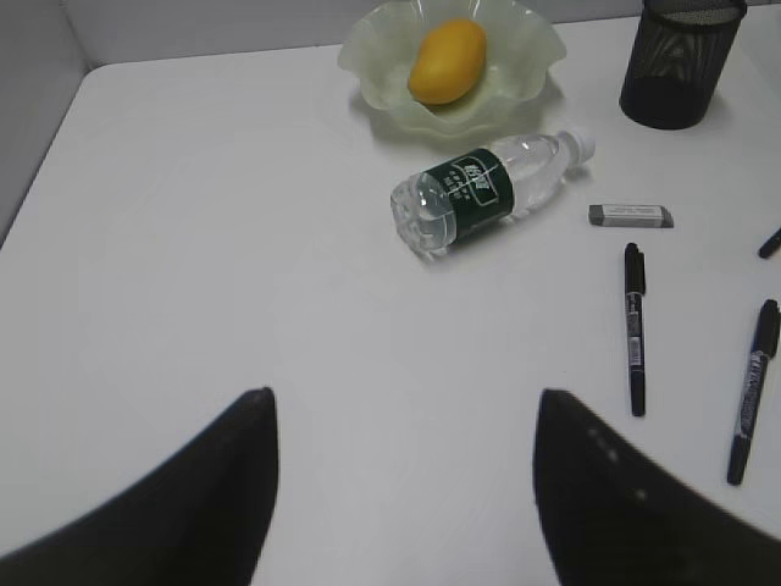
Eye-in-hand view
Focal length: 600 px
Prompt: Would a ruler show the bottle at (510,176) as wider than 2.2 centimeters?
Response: yes

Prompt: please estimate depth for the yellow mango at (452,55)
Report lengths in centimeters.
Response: 56.1 centimeters

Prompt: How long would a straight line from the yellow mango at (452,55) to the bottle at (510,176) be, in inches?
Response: 6.9 inches

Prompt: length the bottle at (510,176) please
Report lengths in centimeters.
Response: 18.2 centimeters

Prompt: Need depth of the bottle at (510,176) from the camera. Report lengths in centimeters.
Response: 44.8 centimeters

